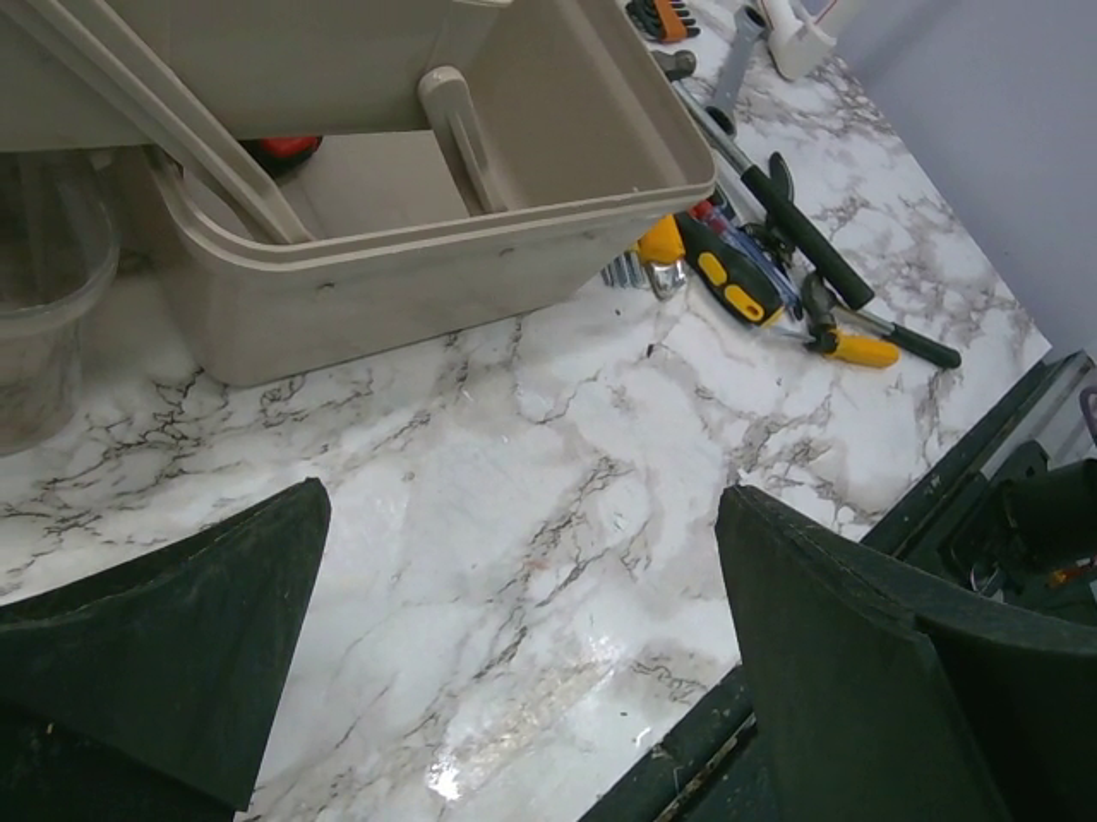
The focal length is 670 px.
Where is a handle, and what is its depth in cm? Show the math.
Pixel: (791, 218)
Opposite edges: (745, 170), (866, 304)
Size in the image = √((866 - 745)² + (304 - 170)²) = 181 px
Real size ≈ 12.7 cm
Depth = focal length × real size / size in the image = 670 × 12.7 / 181 = 47.0 cm
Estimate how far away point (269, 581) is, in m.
0.120
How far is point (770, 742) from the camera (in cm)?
11.5
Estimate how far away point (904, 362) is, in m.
0.513
